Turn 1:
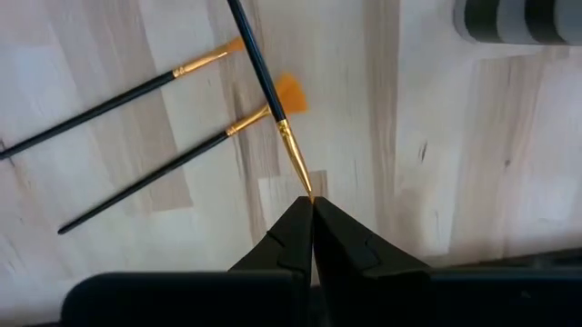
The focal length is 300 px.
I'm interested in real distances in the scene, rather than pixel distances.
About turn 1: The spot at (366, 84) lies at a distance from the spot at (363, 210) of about 3.3 inches.
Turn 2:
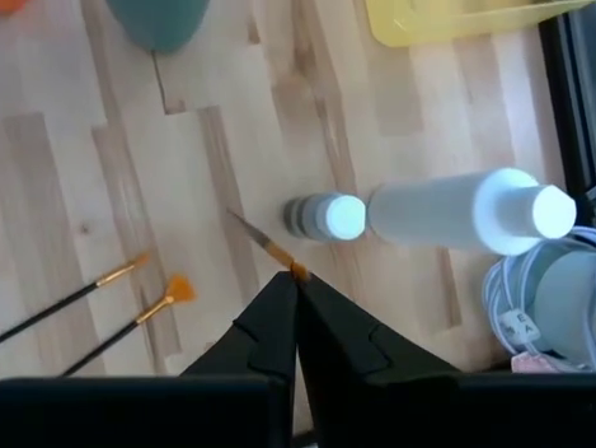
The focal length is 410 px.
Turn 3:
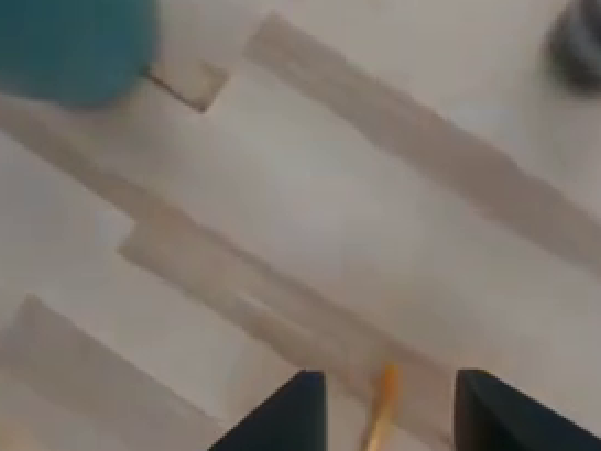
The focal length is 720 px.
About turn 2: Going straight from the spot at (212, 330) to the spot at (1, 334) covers 6.1 inches.
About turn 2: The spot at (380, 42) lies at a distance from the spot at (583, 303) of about 10.2 inches.
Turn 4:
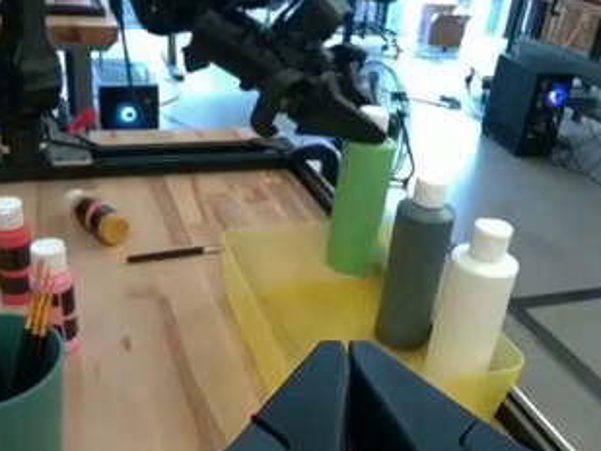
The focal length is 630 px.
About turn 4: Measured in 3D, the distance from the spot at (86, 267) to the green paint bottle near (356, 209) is 11.3 inches.
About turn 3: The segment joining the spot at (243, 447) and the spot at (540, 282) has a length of 7.3 inches.
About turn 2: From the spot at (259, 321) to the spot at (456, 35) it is 14.8 inches.
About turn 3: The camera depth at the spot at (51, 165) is 10.3 inches.
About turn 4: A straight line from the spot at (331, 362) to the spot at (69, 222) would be 27.6 inches long.
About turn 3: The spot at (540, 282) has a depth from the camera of 9.4 inches.
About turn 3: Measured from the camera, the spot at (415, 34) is 9.8 inches away.
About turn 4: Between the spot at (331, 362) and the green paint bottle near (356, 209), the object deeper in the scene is the green paint bottle near (356, 209).
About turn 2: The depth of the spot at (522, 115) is 16.0 inches.
